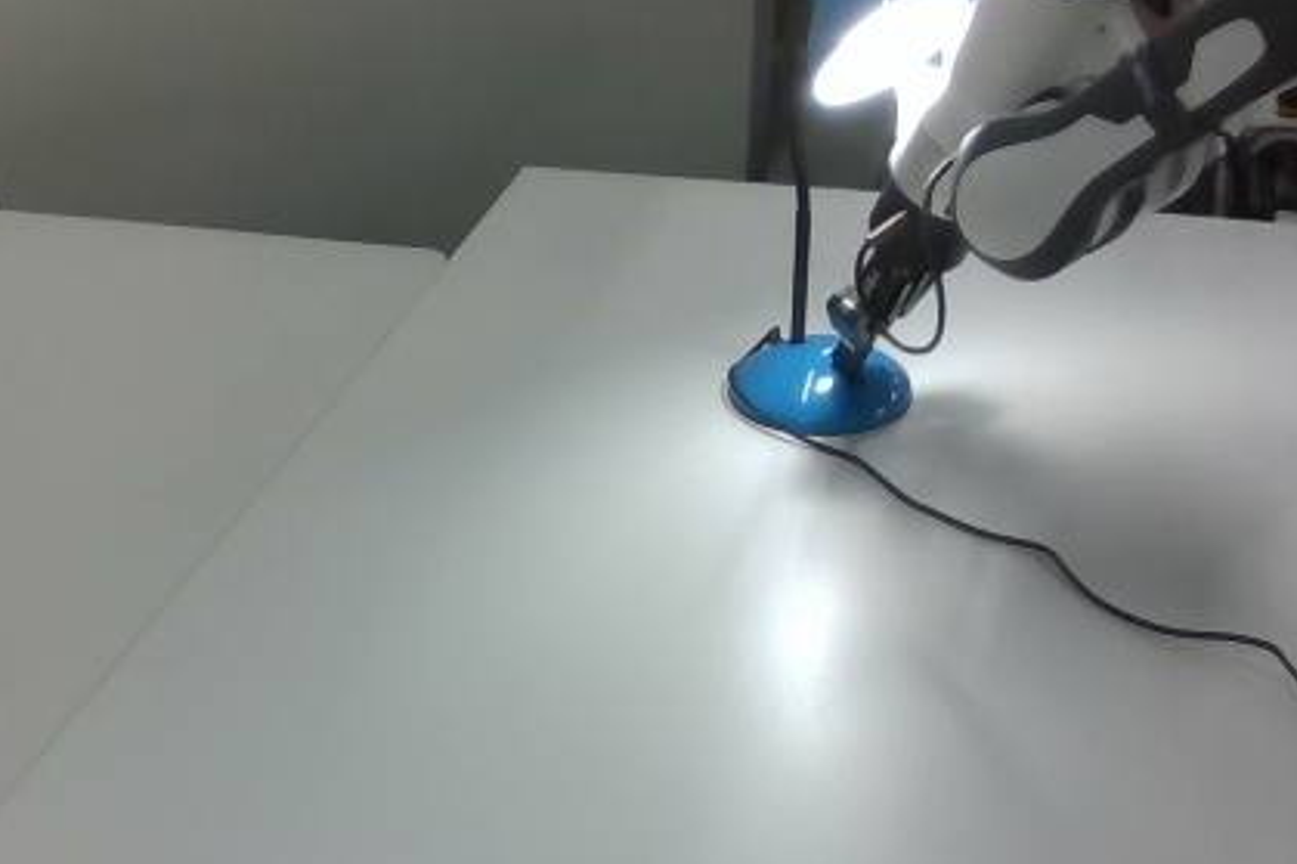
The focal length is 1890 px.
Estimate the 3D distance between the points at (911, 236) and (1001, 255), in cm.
16.9
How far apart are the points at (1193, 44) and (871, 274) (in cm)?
34.4
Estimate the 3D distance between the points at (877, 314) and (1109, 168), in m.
0.314
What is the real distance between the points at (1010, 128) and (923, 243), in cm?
18.8
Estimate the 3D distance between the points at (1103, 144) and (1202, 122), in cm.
5.6
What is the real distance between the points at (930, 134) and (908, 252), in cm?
9.1
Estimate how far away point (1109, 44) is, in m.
1.159
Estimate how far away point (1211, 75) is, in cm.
102.8
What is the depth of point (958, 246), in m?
1.317
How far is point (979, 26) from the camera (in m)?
1.192
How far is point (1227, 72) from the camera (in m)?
1.023
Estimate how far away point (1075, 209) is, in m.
1.112
